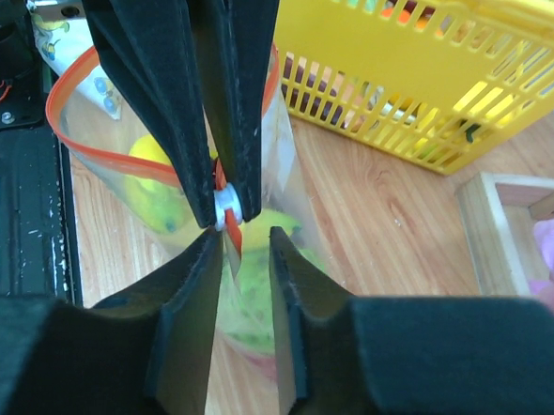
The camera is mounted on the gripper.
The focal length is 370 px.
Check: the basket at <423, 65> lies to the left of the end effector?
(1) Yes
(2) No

(2)

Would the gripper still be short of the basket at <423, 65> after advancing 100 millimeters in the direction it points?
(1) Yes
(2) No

(1)

